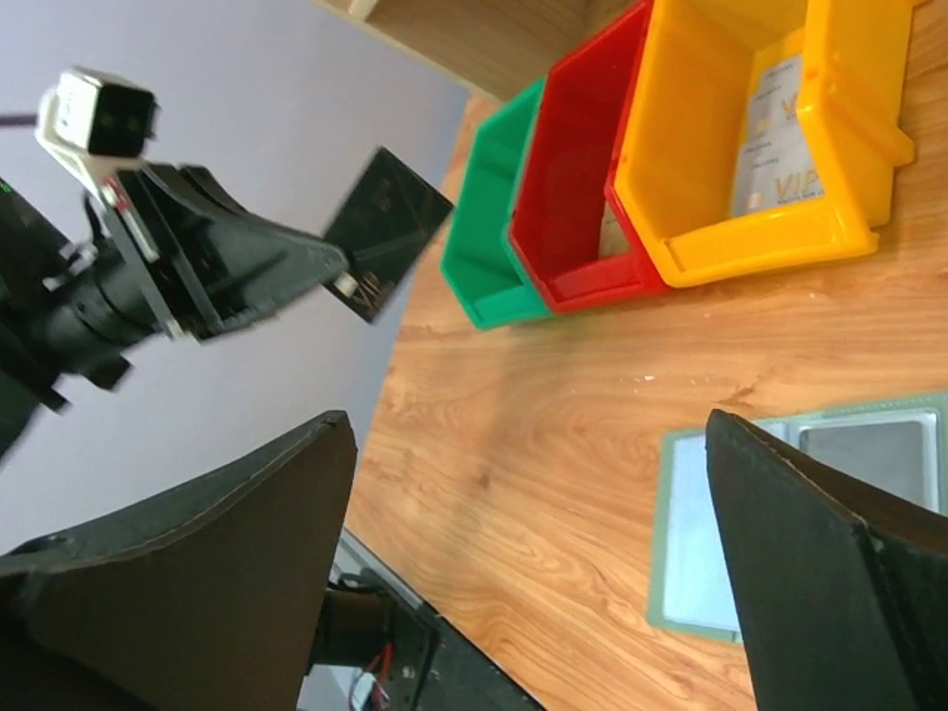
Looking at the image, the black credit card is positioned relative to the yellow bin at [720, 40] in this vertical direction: down.
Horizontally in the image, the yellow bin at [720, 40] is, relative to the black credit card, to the right.
